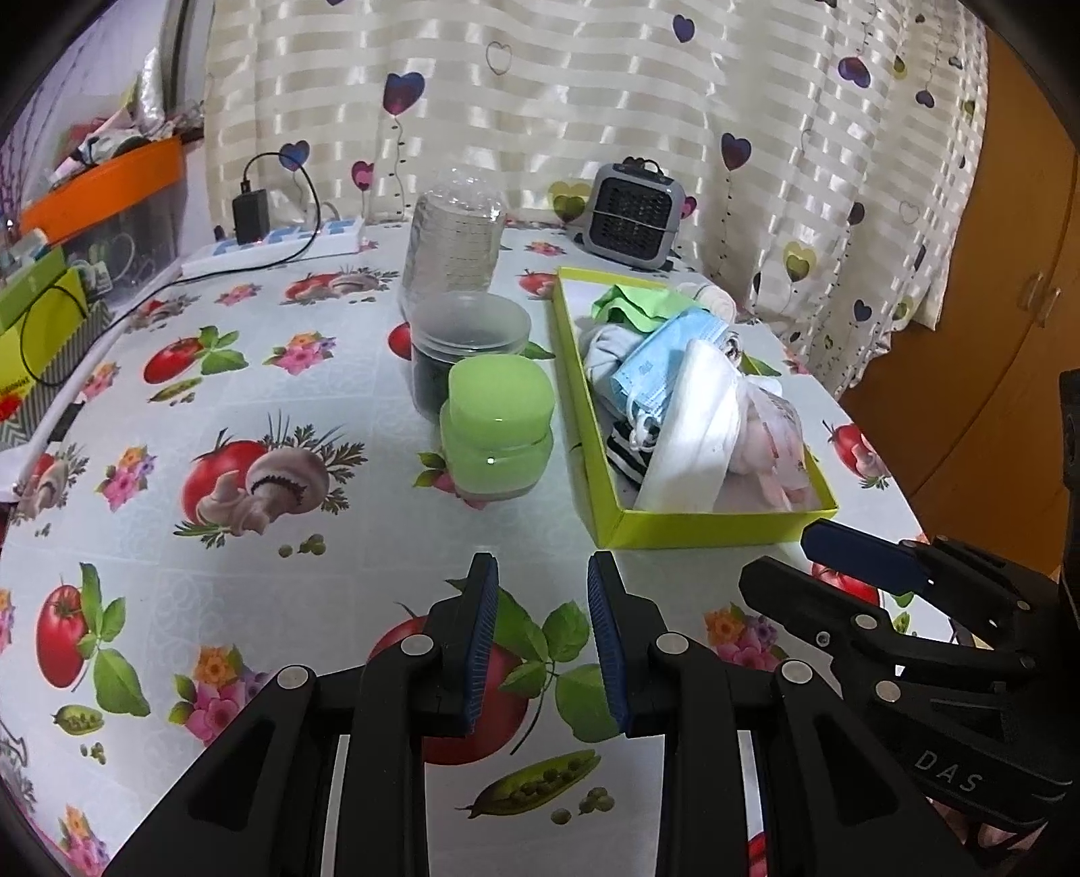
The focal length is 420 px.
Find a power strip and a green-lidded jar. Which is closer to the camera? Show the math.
Power strip: pixel (284, 243), depth: about 38.6 cm
Green-lidded jar: pixel (500, 426), depth: about 17.6 cm
Depths: 17.6 < 38.6
Closer to the camera: green-lidded jar
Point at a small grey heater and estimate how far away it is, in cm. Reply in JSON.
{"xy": [635, 210], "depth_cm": 44.9}
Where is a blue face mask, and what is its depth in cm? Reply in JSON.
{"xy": [665, 368], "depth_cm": 22.0}
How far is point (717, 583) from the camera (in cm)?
20.3
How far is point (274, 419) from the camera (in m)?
0.23
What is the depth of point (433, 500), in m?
0.21
